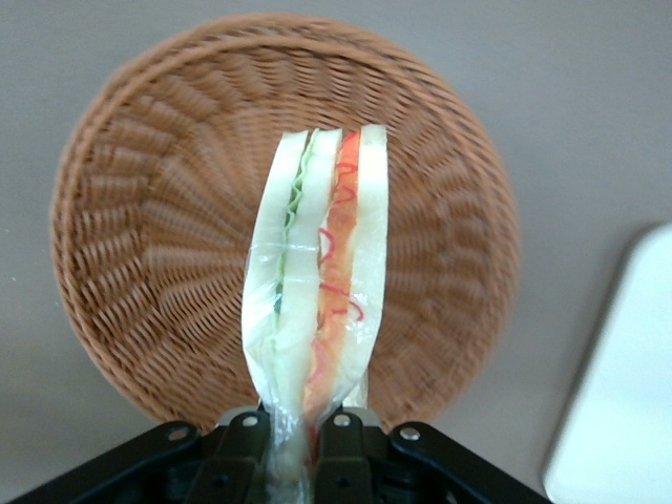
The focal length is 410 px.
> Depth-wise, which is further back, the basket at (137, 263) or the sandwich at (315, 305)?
basket
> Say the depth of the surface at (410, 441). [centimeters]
10
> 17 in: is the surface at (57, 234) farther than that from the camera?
No.
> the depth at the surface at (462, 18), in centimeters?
27
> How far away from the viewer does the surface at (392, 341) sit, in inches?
12
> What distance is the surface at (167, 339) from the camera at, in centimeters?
31
